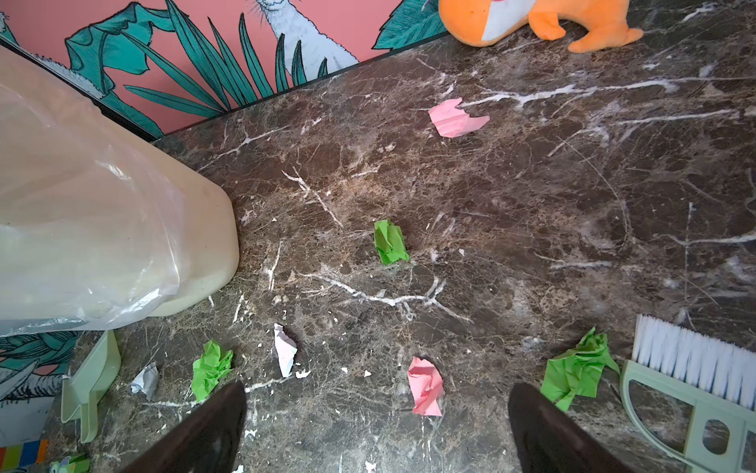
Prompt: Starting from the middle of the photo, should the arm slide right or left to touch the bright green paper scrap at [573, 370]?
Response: right

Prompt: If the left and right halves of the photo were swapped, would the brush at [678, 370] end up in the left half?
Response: yes

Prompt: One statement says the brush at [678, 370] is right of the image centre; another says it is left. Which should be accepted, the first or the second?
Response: the first

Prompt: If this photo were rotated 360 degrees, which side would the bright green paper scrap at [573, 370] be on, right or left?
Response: right

